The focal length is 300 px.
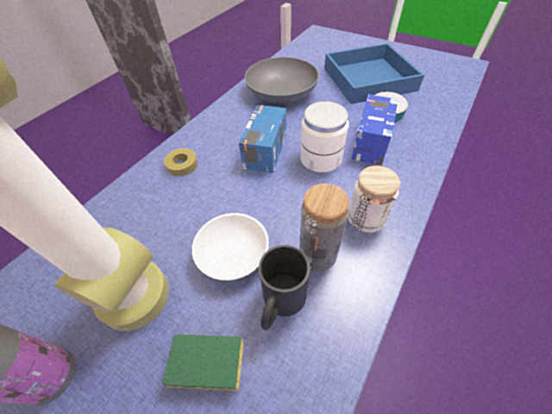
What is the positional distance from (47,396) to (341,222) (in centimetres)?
42.1

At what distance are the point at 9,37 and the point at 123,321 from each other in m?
2.46

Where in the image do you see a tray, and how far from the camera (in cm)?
[372,71], 84.2 cm

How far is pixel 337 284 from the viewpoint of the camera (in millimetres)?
460

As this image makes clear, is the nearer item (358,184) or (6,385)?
(6,385)

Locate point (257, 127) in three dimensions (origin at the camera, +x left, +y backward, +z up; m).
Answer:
(0.037, -0.594, 0.160)

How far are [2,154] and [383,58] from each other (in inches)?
36.92

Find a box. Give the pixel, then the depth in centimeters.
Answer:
(375,129), 56.8 centimeters

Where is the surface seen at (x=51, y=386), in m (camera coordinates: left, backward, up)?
(0.274, -0.361, -0.219)

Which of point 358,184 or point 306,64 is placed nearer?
point 358,184

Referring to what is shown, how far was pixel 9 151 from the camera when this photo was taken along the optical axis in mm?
222

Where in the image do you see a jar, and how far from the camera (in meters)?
(323, 224), 0.372 meters

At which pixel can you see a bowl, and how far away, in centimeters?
(281, 79), 82.4 centimeters

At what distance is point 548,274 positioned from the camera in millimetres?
1315

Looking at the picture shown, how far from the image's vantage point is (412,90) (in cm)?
76.9

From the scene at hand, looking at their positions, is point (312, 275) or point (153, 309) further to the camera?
point (312, 275)

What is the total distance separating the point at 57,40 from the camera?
2.13 metres

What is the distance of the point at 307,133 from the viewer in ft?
1.79

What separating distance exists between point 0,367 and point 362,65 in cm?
96.6

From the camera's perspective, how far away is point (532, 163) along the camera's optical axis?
1.74m

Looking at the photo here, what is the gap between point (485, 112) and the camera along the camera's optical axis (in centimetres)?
204.7
